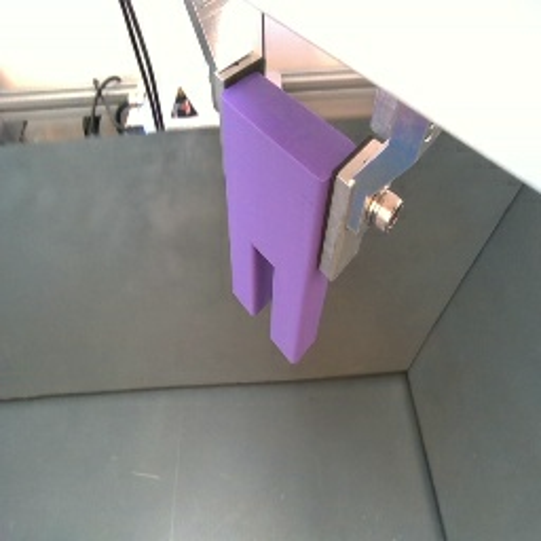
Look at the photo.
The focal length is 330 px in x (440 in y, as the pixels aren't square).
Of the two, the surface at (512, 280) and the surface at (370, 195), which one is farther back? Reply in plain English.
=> Probably the surface at (512, 280).
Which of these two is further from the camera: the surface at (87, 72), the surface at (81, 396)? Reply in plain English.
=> The surface at (87, 72) sits farther back.
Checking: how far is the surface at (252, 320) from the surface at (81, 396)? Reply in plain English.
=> Somewhere around 8.2 inches.
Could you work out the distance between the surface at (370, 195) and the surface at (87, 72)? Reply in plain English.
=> That's roughly 32.3 inches.
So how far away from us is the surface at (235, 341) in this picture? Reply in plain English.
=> I'd estimate 14.1 inches.
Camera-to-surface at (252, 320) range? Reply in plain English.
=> Roughly 13.9 inches.
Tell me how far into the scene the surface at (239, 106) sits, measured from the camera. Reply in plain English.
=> About 5.0 inches.
